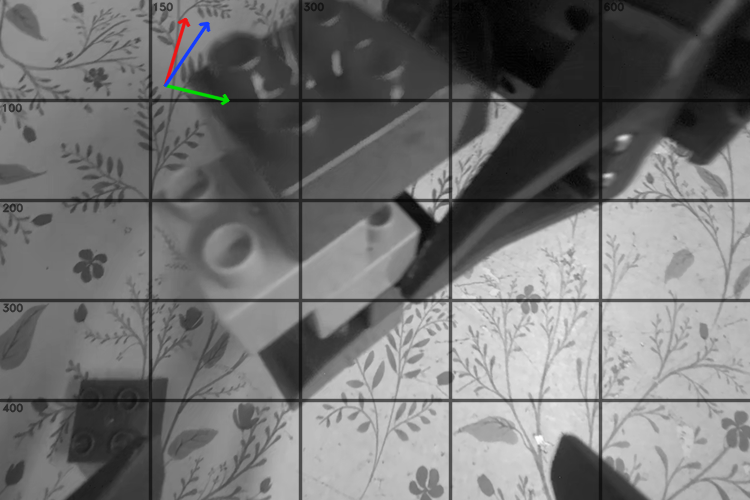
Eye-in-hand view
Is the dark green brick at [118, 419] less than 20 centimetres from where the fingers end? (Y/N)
Y.

